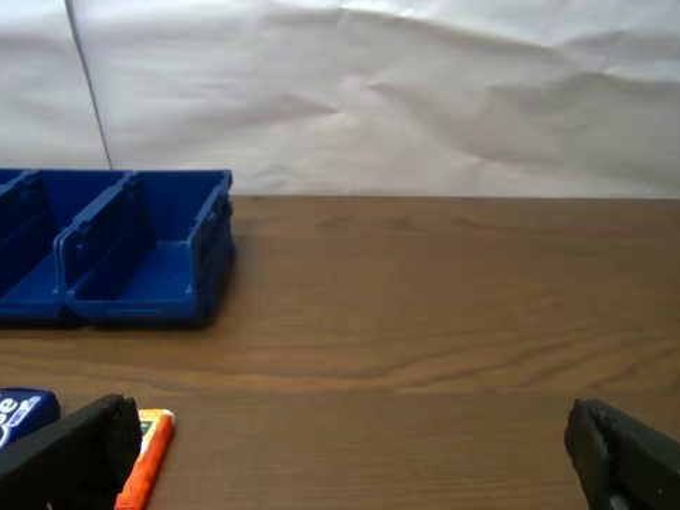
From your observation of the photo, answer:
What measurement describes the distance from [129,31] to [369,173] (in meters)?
0.308

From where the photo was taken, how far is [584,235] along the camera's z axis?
0.520m

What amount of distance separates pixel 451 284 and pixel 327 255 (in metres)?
0.129

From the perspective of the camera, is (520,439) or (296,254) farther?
(296,254)

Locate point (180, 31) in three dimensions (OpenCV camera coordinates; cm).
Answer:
(-17.1, -24.0, 50.6)

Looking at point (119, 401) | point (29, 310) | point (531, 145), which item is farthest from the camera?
point (531, 145)

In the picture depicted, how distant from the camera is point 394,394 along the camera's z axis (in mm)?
317

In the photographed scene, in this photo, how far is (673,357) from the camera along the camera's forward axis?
1.133ft

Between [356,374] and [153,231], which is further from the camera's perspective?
[153,231]

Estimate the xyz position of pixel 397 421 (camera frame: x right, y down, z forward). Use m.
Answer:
(0.037, 0.108, 0.297)

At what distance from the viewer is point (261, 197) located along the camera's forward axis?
605 mm

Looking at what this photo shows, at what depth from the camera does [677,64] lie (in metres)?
0.514

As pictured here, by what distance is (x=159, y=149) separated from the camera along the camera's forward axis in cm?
57.1

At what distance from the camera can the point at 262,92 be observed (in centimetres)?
53.7

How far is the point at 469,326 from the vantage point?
380mm

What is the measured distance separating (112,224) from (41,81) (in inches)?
10.02

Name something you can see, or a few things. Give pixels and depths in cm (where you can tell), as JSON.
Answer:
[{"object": "orange packet", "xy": [150, 452]}, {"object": "tray", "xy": [68, 267], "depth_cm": 35.0}, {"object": "white backdrop", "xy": [401, 98], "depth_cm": 54.3}]

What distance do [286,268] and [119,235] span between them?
152mm
